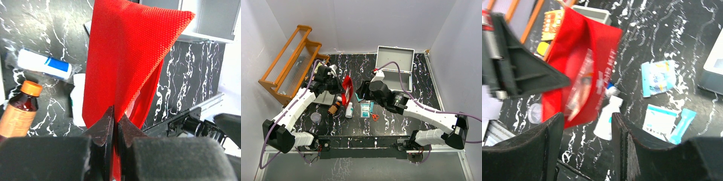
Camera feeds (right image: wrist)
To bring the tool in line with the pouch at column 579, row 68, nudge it left.
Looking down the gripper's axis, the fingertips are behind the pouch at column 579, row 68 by 0.108 m.
